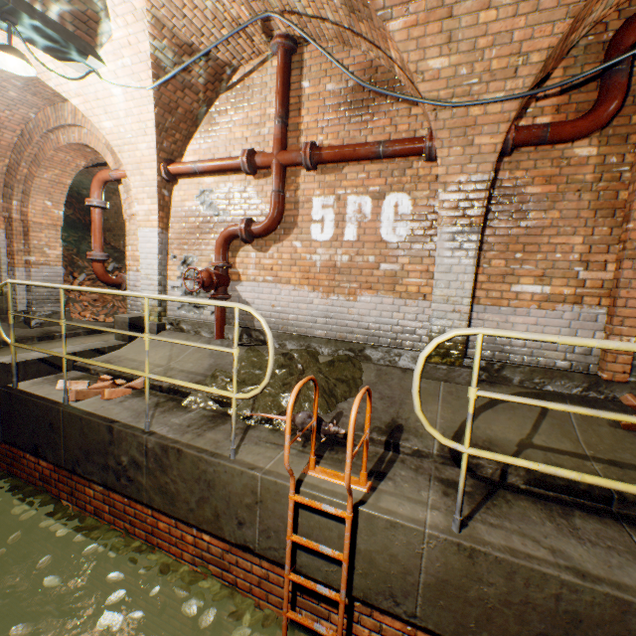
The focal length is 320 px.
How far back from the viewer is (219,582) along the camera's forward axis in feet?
9.35

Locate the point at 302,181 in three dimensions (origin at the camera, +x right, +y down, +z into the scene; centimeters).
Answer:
(-22, -198, 461)

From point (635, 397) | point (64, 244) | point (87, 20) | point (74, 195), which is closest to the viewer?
point (635, 397)

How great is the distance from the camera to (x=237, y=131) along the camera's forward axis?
4.95 metres

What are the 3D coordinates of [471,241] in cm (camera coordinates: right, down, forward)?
(177, -88, 366)

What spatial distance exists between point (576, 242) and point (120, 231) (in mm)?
15008

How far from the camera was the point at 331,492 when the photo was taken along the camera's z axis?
2.34 m

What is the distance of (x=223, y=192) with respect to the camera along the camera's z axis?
203 inches

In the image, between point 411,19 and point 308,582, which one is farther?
point 411,19

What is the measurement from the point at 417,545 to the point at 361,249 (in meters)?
3.34

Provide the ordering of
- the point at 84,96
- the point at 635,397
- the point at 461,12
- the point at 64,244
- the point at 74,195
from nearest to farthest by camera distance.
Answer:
1. the point at 461,12
2. the point at 635,397
3. the point at 84,96
4. the point at 64,244
5. the point at 74,195

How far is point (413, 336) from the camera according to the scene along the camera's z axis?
4.20 meters

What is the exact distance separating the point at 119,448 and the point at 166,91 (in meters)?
4.82

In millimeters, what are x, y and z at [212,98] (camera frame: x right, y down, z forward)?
(-1689, -3496, 5074)

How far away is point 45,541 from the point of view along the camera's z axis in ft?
12.9

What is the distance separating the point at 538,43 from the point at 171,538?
19.0 ft

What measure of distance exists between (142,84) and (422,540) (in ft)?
20.2

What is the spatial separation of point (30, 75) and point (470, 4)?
5014mm

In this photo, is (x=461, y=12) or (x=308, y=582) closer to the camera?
(x=308, y=582)

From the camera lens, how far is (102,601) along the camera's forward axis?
3.58 m

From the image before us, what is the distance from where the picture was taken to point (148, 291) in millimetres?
5730

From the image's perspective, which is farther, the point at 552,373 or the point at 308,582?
the point at 552,373

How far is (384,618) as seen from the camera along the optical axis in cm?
228
